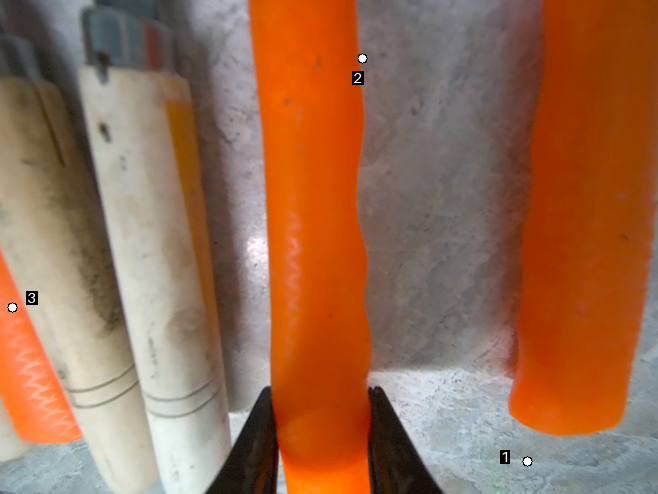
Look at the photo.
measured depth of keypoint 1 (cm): 12.1
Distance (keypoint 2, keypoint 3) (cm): 11.6
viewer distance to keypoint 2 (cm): 6.3
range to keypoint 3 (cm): 7.8
